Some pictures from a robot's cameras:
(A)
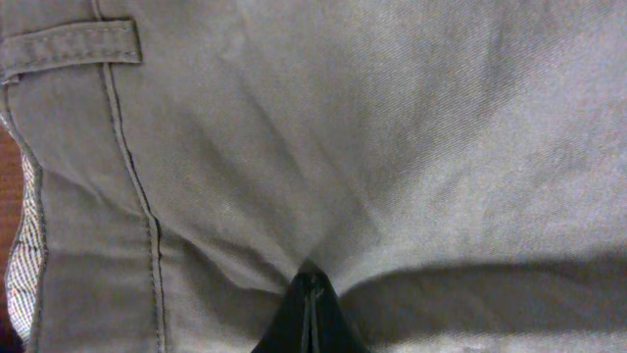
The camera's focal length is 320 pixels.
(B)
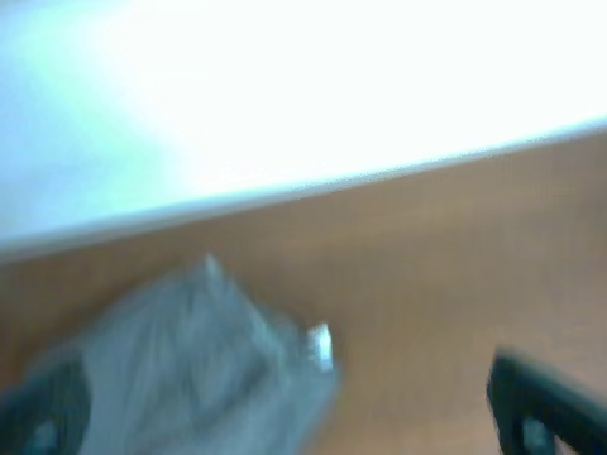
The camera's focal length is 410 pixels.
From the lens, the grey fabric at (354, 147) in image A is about 97 millimeters away.
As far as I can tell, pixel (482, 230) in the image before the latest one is 95 millimeters from the camera.
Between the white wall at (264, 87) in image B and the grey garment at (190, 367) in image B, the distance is 376 millimeters.
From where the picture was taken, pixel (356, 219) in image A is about 100 millimeters away.
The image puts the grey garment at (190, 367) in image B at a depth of 447 millimeters.
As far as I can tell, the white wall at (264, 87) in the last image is 570 millimeters from the camera.
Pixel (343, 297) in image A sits 105 millimeters from the camera.
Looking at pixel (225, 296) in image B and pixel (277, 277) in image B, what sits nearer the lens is pixel (225, 296) in image B.
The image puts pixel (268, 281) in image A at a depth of 107 millimeters.
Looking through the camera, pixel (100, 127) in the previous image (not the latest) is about 105 millimeters away.
